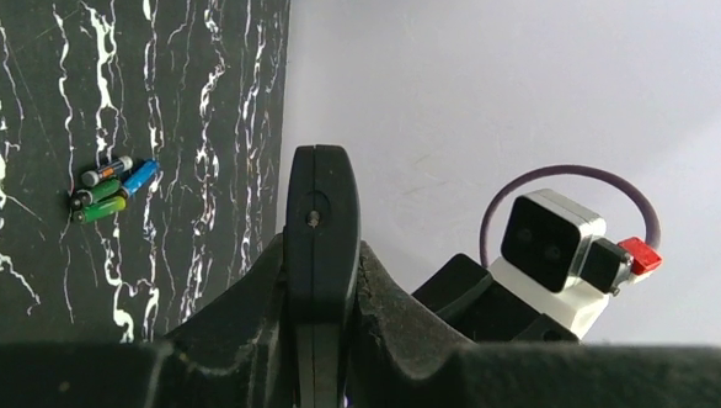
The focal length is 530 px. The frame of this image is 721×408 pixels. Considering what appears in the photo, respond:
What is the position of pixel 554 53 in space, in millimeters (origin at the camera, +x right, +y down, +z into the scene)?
(255, -198, 707)

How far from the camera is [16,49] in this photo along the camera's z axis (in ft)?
0.851

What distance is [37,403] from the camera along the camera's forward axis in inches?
1.22

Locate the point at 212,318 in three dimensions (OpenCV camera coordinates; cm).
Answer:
(-2.5, 1.9, 8.8)

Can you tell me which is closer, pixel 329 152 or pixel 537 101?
pixel 329 152

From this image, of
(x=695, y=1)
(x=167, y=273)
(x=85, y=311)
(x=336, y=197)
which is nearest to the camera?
(x=336, y=197)

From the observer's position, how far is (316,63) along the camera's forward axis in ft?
2.499

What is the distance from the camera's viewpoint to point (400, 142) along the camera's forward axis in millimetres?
773

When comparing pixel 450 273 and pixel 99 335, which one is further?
pixel 99 335

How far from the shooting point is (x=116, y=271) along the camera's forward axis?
38.2 cm

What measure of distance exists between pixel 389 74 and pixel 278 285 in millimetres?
678

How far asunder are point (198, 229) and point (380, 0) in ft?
1.373

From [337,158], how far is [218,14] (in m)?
0.438

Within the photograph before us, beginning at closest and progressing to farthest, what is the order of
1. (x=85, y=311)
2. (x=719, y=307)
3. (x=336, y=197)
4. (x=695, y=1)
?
(x=336, y=197) → (x=85, y=311) → (x=695, y=1) → (x=719, y=307)

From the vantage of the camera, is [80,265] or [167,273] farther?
[167,273]

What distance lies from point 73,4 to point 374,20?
500mm

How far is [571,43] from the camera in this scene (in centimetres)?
70.0

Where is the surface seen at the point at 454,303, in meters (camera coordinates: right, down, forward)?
(0.045, 0.048, 0.264)

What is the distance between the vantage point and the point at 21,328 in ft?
0.970

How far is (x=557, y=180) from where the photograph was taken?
0.753 meters

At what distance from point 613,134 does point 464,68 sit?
21.5cm

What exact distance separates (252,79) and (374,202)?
0.287 meters

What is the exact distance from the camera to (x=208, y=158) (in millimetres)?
513
